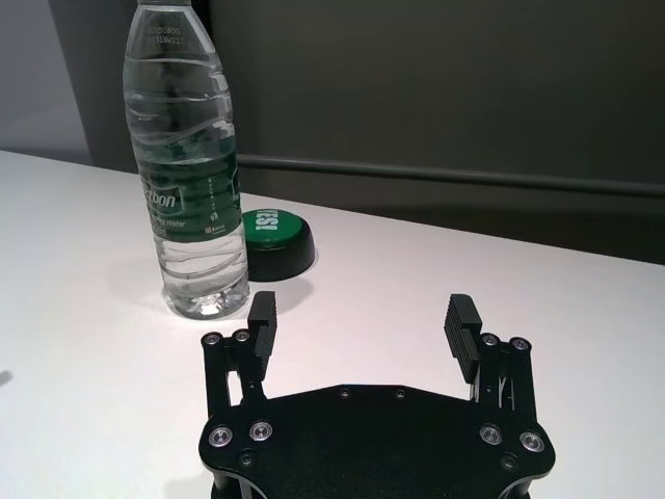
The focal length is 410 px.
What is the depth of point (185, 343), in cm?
28.3
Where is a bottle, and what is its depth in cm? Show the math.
Location: (174, 82)
Edges: (137, 164), (235, 152)
Size in the image = √((235 − 137)² + (164 − 152)²) = 99 px
Real size ≈ 5.9 cm
Distance from the camera = focal length × real size ÷ size in the image = 410 × 5.9 ÷ 99 = 24.4 cm
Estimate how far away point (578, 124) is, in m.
0.817
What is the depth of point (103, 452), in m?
0.210
